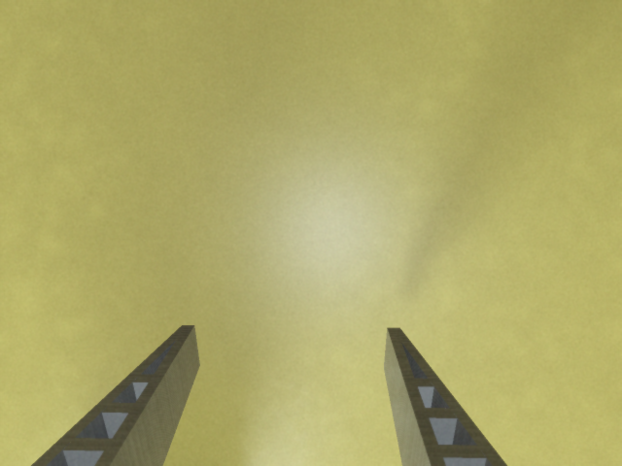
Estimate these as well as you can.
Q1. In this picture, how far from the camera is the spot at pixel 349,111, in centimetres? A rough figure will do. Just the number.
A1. 12

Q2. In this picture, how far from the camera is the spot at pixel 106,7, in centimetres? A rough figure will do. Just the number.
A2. 11

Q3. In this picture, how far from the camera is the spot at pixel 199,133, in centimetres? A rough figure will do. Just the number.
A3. 12

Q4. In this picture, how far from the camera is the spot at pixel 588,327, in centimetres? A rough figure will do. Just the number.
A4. 15

